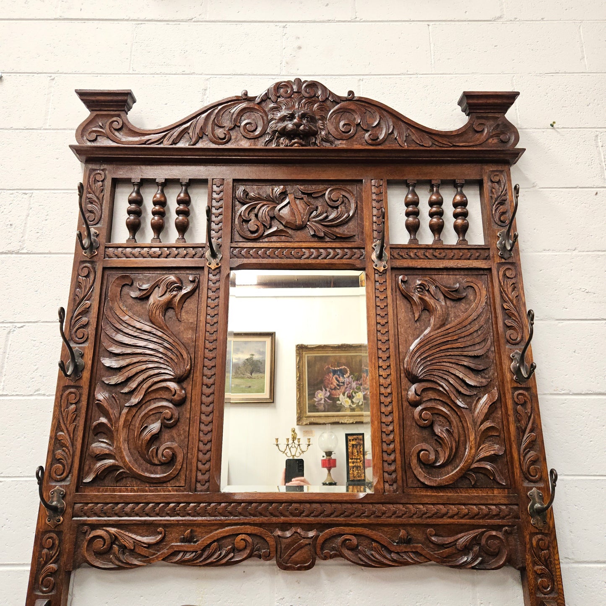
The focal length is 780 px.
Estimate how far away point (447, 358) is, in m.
1.765
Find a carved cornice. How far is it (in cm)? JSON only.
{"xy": [297, 120], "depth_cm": 186.6}
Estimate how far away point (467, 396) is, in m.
1.751
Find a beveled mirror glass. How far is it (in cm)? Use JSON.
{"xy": [297, 384], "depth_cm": 175.7}
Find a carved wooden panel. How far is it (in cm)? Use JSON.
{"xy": [141, 381], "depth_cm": 175.0}
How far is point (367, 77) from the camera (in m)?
1.978
